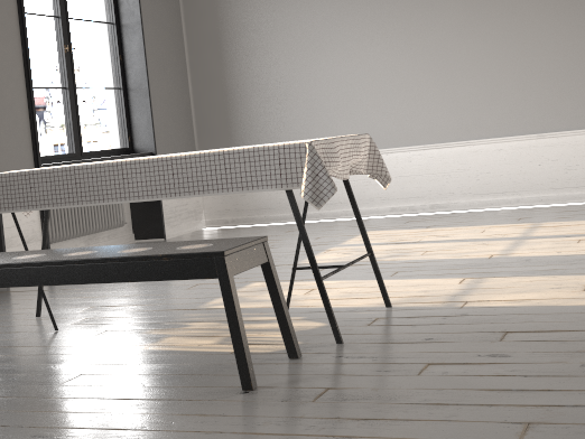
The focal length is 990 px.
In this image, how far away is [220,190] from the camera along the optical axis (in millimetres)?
3924

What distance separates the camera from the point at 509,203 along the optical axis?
8.63 metres

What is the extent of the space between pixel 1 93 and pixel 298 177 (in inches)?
145

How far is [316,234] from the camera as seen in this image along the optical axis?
7989 mm

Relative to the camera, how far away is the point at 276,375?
3.47 m

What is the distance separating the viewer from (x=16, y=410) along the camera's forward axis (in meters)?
3.32

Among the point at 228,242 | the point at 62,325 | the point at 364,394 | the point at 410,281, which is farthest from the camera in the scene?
the point at 410,281

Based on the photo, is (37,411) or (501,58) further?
(501,58)

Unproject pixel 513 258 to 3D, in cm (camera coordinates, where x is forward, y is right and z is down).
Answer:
(568, 122, 21)

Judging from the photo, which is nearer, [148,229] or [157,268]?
[157,268]

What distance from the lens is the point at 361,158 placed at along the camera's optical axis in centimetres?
441

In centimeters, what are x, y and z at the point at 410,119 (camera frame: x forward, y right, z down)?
(886, 104, -89)

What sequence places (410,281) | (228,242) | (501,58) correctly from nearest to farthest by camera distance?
(228,242), (410,281), (501,58)

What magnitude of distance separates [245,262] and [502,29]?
18.6 feet

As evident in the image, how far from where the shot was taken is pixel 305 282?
5520mm

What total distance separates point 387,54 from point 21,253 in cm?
551

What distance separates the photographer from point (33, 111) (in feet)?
23.2

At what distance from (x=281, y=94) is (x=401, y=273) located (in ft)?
13.4

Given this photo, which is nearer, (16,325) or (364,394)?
(364,394)

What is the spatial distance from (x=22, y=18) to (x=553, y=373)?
5.10 metres

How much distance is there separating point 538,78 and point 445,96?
0.79m

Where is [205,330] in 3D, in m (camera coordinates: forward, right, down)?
(4.39, -0.38, 0.49)

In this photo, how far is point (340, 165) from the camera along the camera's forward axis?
400cm
